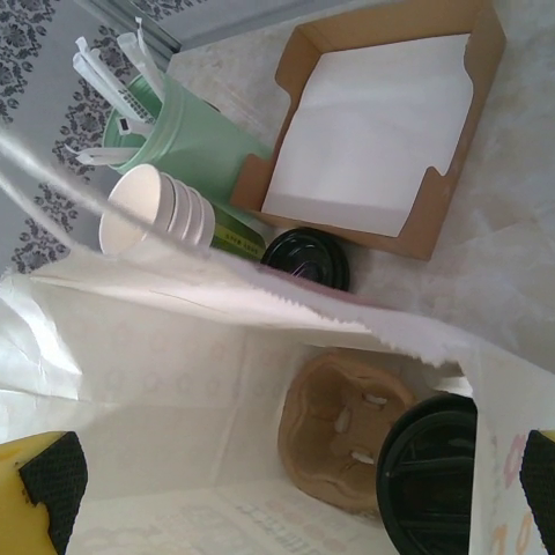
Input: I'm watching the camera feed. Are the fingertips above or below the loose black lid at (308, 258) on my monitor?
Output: Below.
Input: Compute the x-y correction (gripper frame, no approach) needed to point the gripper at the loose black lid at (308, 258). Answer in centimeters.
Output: right by 0.6, down by 8.9
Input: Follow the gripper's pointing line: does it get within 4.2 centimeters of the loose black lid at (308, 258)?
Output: No.
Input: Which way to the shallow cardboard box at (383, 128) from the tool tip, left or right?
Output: right
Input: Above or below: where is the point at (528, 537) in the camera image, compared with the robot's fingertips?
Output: Below.
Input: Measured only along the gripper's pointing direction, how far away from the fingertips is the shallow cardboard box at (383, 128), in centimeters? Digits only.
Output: 37.5
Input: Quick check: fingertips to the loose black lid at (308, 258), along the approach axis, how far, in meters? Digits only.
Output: 0.316
